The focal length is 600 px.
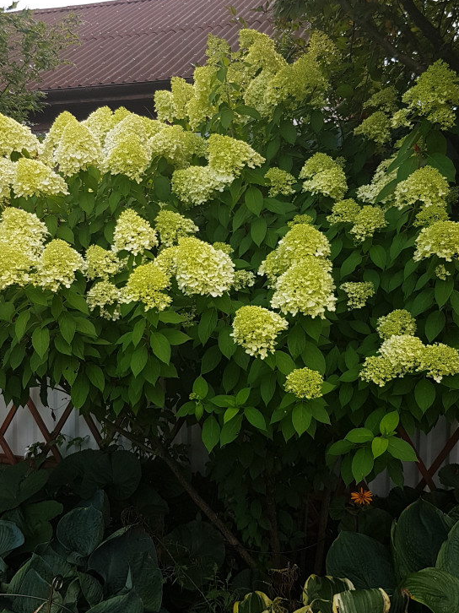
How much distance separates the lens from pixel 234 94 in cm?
210

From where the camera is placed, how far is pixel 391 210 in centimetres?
171

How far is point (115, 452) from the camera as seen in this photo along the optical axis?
276 cm

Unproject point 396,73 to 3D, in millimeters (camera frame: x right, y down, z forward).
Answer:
(635, -886, 2267)

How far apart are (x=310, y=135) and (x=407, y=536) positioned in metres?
1.41

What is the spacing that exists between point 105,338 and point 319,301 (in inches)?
24.9

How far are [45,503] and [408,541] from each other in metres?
1.36

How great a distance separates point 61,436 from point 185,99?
203 cm

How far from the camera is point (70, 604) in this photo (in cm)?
201

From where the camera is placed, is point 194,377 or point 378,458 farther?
point 194,377

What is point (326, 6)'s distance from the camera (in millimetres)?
2144

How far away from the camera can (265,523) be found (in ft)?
7.93

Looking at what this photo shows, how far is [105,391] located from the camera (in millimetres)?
1740

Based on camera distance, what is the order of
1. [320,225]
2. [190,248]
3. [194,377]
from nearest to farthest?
[190,248] → [320,225] → [194,377]

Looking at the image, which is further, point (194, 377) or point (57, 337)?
point (194, 377)

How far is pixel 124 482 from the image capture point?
102 inches

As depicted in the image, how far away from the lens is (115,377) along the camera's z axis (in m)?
1.83

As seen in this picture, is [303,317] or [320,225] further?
[320,225]

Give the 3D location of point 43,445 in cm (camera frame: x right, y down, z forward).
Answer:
(-106, 79, 344)

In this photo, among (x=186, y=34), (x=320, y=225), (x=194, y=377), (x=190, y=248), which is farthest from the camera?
(x=186, y=34)

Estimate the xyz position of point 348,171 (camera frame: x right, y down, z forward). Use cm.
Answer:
(43, -49, 218)

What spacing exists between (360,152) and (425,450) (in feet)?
4.86

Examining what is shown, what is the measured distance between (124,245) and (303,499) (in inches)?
59.8
